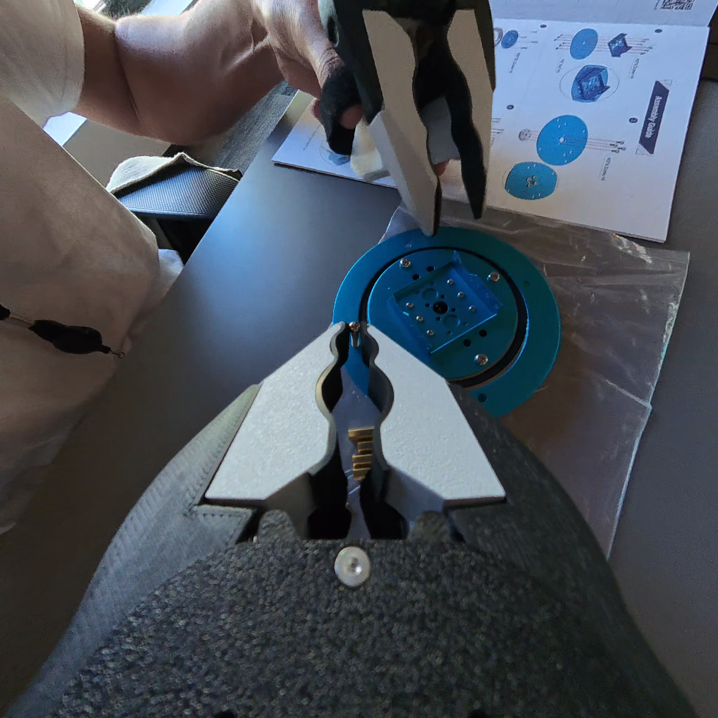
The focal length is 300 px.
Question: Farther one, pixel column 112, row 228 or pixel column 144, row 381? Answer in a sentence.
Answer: Comparing pixel column 112, row 228 with pixel column 144, row 381, the object at greater depth is pixel column 112, row 228.

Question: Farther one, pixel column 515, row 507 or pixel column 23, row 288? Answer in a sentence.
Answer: Comparing pixel column 515, row 507 with pixel column 23, row 288, the object at greater depth is pixel column 23, row 288.

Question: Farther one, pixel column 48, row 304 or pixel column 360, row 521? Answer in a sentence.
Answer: Comparing pixel column 48, row 304 with pixel column 360, row 521, the object at greater depth is pixel column 48, row 304.

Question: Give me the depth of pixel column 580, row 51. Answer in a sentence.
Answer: The camera sees pixel column 580, row 51 at a depth of 24.3 cm.

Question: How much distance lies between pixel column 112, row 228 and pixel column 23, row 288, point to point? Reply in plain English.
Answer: Straight-line distance, pixel column 112, row 228 to pixel column 23, row 288: 9.5 cm.

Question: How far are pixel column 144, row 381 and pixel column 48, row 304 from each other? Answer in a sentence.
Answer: Measured point to point, pixel column 144, row 381 and pixel column 48, row 304 are 13.5 cm apart.

